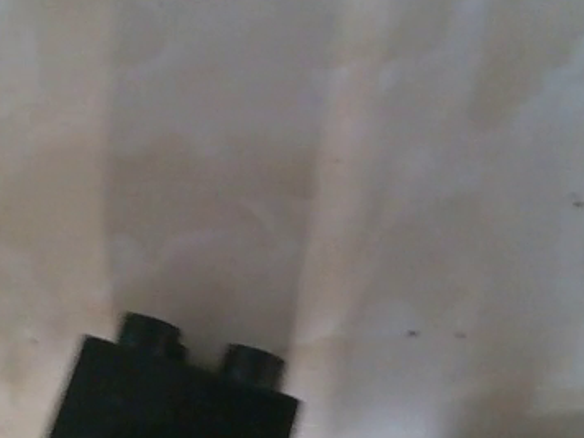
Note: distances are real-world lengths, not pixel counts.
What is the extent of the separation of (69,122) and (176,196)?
2.2cm

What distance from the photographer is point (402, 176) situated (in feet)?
0.353

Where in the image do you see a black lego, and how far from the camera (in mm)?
(168, 432), 82 mm

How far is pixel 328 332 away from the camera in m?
0.112

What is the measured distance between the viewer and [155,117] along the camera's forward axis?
107 millimetres

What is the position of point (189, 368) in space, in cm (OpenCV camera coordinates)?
(-1.3, 1.9, 8.1)

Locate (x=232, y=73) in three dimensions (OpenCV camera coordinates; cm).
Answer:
(-1.0, -2.4, 10.6)

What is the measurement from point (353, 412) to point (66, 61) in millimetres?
78

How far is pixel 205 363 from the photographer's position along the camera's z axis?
0.113 meters

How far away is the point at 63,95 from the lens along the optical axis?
10.7 cm

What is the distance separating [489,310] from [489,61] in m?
0.041

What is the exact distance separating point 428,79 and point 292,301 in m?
0.043

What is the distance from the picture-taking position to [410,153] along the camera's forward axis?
10.7cm

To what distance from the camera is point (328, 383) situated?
113mm

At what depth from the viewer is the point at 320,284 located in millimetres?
111
